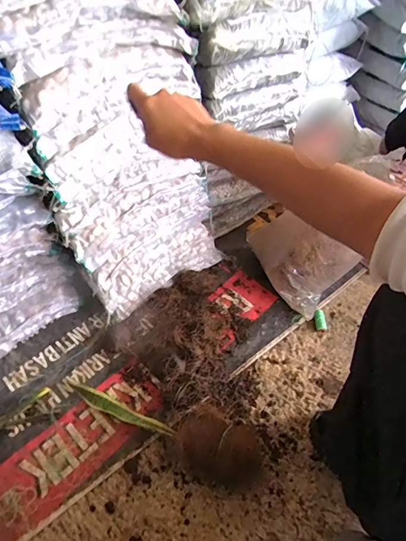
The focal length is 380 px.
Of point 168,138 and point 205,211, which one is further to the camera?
point 205,211

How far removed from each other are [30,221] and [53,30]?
313mm

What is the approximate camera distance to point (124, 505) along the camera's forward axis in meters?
0.667

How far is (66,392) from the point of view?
0.789 metres

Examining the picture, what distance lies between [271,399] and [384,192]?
575 mm

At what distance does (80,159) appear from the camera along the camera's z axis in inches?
25.65

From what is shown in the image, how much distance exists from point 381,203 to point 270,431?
1.859 feet

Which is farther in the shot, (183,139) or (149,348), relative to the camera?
(149,348)

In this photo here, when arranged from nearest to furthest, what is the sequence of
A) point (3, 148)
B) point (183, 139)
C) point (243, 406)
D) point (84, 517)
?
point (183, 139), point (3, 148), point (84, 517), point (243, 406)

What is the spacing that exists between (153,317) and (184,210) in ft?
0.857

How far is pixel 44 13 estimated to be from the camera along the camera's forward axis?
0.532 meters

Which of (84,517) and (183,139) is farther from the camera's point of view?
(84,517)

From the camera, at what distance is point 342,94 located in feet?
3.932

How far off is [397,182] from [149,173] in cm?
87.7

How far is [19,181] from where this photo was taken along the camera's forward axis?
0.616 m

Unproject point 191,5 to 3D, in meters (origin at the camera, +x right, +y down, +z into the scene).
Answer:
(-0.020, -0.457, 0.649)

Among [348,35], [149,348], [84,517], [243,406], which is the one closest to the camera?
[84,517]

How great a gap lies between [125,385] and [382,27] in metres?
1.234

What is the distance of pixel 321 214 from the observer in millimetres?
360

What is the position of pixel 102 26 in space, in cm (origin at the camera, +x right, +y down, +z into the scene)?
(-15.5, -37.7, 58.2)

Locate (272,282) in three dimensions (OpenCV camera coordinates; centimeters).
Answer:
(16.9, 2.8, 91.4)

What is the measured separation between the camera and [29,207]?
2.239 ft

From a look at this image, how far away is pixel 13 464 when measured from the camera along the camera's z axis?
0.690 meters
